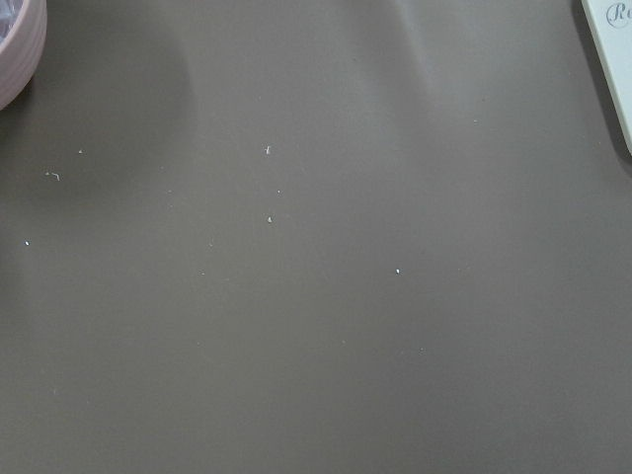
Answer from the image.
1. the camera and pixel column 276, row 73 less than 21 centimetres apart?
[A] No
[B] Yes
[A]
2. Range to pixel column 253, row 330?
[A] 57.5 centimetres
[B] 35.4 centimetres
[B]
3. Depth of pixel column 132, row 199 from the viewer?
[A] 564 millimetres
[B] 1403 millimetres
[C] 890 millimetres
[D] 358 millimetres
[D]
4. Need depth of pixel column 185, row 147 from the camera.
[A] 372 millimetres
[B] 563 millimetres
[A]
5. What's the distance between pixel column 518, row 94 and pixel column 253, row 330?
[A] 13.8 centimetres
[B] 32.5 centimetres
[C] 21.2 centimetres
[B]
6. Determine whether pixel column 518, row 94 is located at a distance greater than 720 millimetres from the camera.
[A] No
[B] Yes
[A]
